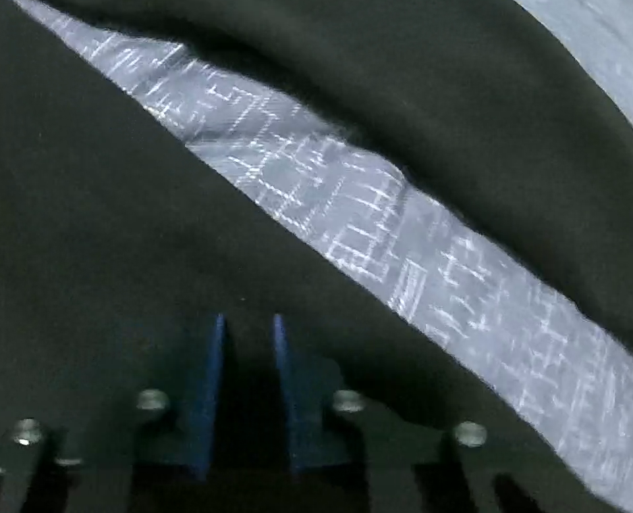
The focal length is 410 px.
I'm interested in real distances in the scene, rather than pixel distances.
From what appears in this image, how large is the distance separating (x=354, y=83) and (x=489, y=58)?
84mm

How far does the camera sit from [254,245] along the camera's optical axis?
117 millimetres

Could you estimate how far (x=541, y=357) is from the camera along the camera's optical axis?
152 mm

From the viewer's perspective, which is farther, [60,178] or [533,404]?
[533,404]

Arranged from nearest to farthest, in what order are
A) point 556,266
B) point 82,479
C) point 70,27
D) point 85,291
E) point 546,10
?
point 82,479 < point 85,291 < point 70,27 < point 556,266 < point 546,10

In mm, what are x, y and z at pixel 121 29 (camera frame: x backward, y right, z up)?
(-132, -77, 93)

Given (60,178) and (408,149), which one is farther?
(408,149)

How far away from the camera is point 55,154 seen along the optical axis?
0.105 metres

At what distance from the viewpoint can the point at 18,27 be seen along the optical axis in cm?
10.8

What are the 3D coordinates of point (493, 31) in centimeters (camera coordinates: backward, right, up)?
(-17.3, 9.7, 11.2)

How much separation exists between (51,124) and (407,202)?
0.428 feet

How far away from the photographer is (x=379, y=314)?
12.3cm

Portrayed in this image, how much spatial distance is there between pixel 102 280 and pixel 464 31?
0.191 m

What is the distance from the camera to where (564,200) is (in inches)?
6.39

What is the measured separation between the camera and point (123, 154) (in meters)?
0.113

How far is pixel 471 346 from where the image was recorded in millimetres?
145

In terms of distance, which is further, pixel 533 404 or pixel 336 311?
pixel 533 404

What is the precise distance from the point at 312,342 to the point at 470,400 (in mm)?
59

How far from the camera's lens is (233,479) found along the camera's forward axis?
9.9cm

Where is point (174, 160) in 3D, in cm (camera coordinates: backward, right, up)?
(-11.8, -4.4, 3.0)

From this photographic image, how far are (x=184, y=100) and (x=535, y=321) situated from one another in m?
0.167

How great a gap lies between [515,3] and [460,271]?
16.3 cm

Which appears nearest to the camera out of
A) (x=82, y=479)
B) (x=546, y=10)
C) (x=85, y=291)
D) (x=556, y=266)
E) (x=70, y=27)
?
(x=82, y=479)
